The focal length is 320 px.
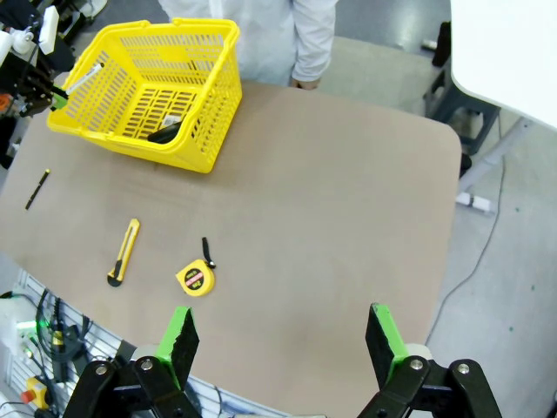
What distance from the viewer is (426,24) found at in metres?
1.72

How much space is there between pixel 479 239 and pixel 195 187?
4.445 ft

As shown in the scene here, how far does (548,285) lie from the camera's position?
1.19 m

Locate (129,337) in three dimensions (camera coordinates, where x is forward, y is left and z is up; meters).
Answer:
(0.548, 0.296, -0.237)

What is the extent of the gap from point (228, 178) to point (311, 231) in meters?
0.19

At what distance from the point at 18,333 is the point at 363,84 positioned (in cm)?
194.7

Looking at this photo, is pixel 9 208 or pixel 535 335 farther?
pixel 535 335

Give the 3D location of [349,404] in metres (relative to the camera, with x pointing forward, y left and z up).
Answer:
(0.462, -0.120, -0.316)

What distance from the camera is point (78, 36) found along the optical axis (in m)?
2.15

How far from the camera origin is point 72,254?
61.4 centimetres

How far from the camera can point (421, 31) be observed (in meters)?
1.71

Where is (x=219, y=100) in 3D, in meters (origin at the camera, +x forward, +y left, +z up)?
(0.504, 0.099, 0.197)

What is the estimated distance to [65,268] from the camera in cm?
60.9

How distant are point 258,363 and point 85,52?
704mm

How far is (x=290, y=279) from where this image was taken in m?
0.53

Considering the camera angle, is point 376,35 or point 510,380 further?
point 376,35

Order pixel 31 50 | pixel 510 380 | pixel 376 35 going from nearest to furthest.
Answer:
pixel 31 50
pixel 510 380
pixel 376 35

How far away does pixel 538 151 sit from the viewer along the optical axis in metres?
1.36

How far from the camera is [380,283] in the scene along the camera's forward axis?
0.51 m

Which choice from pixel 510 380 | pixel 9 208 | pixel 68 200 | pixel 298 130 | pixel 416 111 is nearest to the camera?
pixel 298 130

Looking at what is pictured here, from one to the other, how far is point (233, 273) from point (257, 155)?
0.734 feet

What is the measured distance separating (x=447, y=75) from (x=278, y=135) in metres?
1.06

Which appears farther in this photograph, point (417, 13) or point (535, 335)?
point (417, 13)
